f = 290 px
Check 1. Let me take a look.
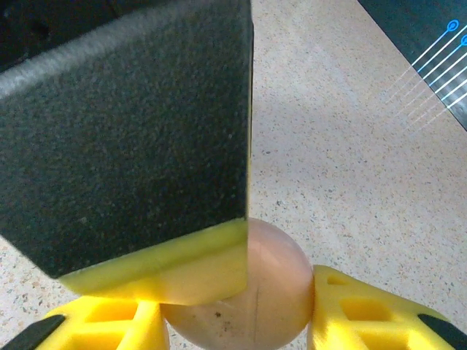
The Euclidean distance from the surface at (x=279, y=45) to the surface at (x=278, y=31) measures 0.042 meters.
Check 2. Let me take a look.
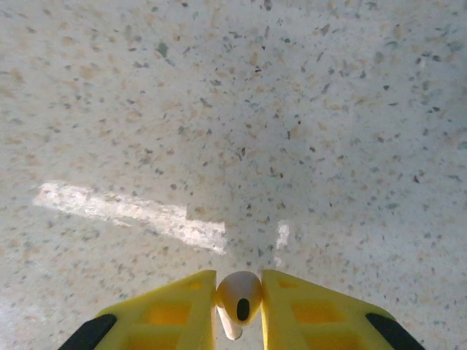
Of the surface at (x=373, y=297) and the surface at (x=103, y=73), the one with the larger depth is the surface at (x=373, y=297).
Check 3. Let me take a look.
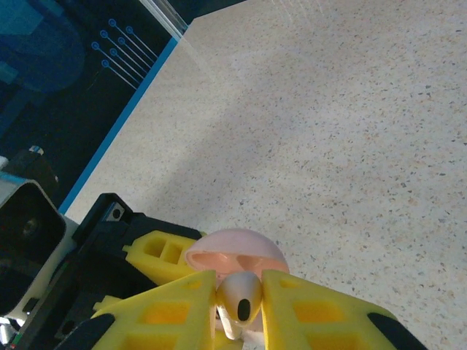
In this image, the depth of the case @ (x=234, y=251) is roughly 0.116 meters.
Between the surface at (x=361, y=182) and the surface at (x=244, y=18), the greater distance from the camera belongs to the surface at (x=244, y=18).
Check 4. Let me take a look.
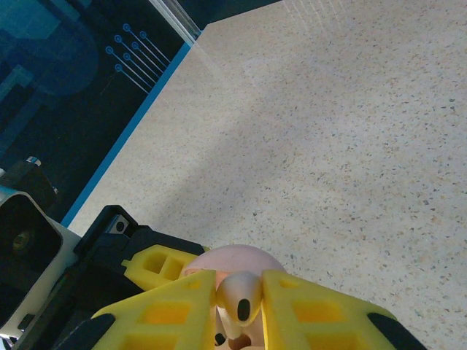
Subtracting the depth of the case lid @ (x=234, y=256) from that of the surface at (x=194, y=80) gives 0.506 meters.
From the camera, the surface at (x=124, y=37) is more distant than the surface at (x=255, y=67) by 0.210 meters.
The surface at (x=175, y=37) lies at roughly 0.796 meters from the camera.
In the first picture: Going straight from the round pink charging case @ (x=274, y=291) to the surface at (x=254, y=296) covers 0.005 meters.
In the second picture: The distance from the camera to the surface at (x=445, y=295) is 0.122 meters.
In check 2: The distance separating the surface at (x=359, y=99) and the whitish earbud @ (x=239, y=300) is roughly 0.074 meters.
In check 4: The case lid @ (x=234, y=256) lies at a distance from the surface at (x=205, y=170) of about 0.325 meters.
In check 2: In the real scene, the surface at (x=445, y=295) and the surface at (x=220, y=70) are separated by 0.132 meters, point to point.
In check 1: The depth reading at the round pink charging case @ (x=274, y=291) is 0.075 meters.
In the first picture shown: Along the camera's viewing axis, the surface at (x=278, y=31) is 0.476 meters out.
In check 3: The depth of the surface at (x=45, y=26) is 0.610 meters.
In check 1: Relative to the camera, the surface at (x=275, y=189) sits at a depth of 0.312 meters.
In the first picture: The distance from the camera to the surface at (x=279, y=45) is 0.454 meters.
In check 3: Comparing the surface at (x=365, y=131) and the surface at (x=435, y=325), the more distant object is the surface at (x=365, y=131).
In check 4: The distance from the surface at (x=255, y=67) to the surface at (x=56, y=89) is 0.456 meters.
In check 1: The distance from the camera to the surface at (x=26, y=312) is 0.197 meters.
